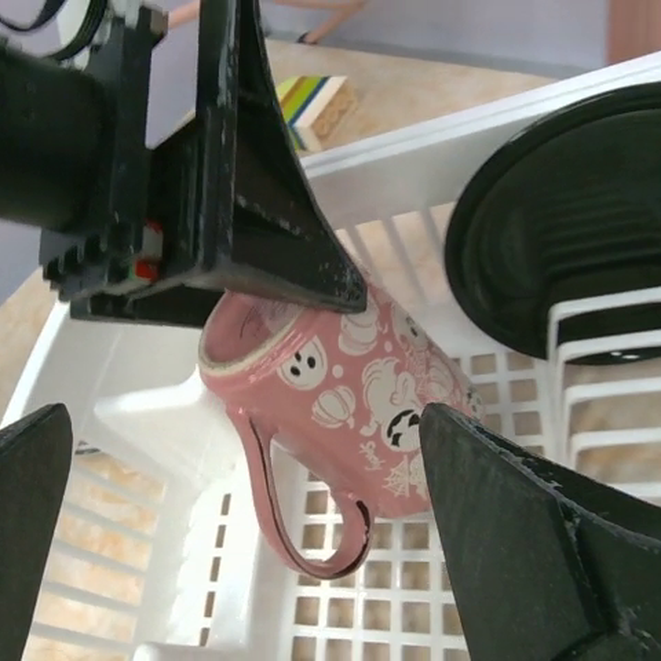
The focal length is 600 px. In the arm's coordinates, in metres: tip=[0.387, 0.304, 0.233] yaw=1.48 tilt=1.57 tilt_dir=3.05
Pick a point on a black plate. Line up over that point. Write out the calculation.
Black plate: pixel (642, 207)
Going straight down, the gripper lands at: (432, 616)
Error right in the picture ≈ 0.138 m
Error up in the picture ≈ 0.128 m
Picture right, in the arm's axes = (cos(yaw), sin(yaw)) = (cos(1.48), sin(1.48)) = (0.091, 0.996)
Picture up, in the arm's axes = (-sin(yaw), cos(yaw)) = (-0.996, 0.091)
Move = error right × picture right + error up × picture up = 0.138 × (0.091, 0.996) + 0.128 × (-0.996, 0.091) = (-0.115, 0.149) m
Goal = tip + move = (0.387, 0.304) + (-0.115, 0.149) = (0.272, 0.453) m
Length of the move = √((-0.115)² + 0.149²) = 0.188 m
Lined up before moving (within 0.02 m)? 0.188 ≥ 0.02, so no
